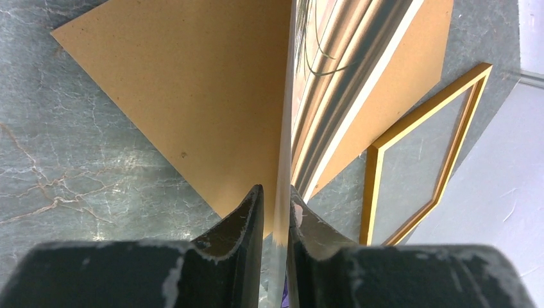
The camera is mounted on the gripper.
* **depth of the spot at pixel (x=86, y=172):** 20cm
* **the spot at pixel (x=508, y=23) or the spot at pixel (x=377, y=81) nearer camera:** the spot at pixel (x=377, y=81)
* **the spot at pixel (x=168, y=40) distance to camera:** 18cm
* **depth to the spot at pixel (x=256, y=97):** 25cm
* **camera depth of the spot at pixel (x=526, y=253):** 73cm
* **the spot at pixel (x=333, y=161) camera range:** 38cm
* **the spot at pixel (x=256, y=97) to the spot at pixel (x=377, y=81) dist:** 18cm
